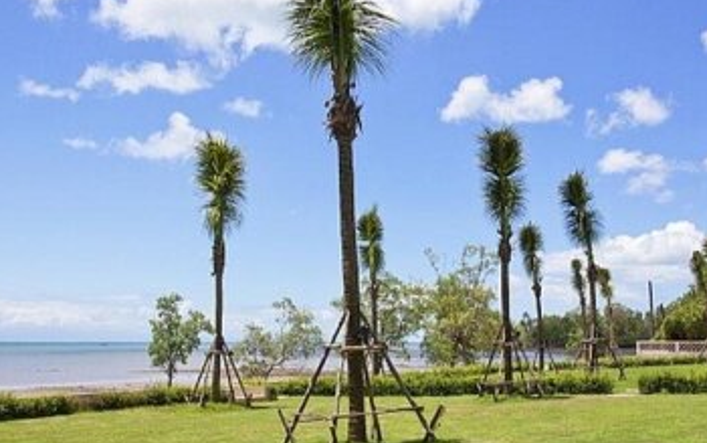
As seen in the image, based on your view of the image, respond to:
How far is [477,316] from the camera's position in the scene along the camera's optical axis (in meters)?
48.9

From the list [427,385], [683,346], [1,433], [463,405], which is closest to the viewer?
[1,433]

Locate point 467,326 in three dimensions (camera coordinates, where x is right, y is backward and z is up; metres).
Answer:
(6.59, -48.34, -6.07)

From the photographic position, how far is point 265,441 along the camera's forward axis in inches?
642

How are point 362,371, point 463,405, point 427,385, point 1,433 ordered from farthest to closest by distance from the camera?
point 427,385 > point 463,405 > point 1,433 > point 362,371

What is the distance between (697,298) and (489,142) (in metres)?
43.5

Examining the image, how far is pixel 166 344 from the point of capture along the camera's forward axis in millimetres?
58126

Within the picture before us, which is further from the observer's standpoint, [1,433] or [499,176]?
[499,176]

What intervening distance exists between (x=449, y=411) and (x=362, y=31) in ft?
35.1

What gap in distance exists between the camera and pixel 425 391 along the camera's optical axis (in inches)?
1188

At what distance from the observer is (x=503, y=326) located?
84.9 ft

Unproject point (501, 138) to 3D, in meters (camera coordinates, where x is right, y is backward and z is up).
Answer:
(4.75, -27.24, 2.61)

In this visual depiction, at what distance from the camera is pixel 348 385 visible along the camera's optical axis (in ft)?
52.4

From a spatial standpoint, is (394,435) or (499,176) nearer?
(394,435)

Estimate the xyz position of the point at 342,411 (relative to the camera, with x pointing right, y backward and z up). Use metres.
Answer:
(-0.30, -23.30, -5.30)

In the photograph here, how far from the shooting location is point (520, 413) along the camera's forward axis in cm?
2055

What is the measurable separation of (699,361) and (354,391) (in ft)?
102

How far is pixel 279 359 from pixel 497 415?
1436 inches

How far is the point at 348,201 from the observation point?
16.4m

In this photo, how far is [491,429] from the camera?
17.3 m

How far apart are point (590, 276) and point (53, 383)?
175 feet

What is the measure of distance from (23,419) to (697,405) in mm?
18326

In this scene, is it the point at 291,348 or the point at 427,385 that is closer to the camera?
the point at 427,385
